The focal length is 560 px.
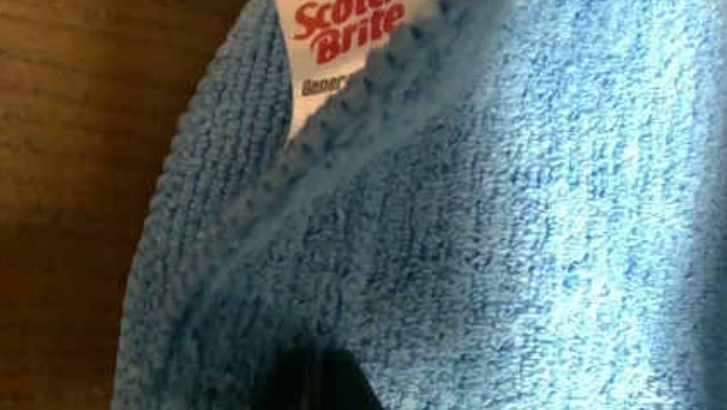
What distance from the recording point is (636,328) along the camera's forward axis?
135 mm

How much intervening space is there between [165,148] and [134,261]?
1.8 centimetres

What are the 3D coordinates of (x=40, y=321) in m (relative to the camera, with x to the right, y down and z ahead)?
(-0.047, 0.017, 0.078)

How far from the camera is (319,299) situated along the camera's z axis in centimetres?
9.5

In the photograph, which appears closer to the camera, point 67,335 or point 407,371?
point 67,335

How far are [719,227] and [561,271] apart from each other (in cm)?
5.5

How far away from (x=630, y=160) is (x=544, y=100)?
0.029 m

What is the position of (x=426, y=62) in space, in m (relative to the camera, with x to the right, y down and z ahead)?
(0.011, -0.025, 0.096)

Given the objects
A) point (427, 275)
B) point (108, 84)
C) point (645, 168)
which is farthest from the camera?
point (645, 168)

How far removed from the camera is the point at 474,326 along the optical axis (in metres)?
0.110

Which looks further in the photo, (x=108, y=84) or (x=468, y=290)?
(x=468, y=290)

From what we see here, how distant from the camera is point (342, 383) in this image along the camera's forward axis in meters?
0.079

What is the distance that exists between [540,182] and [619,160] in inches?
0.98

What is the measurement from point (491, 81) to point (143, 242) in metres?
0.070

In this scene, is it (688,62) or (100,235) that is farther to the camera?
(688,62)

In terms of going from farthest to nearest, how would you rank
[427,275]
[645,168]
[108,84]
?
[645,168], [427,275], [108,84]

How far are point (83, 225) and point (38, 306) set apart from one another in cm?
1.3

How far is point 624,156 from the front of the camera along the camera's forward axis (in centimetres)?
12.8

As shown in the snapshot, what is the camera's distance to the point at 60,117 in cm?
7.5

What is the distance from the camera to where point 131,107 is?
0.262 feet

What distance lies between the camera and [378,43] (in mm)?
92

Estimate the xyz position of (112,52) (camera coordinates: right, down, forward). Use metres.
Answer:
(-0.037, -0.022, 0.077)

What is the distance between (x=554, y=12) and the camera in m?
0.116
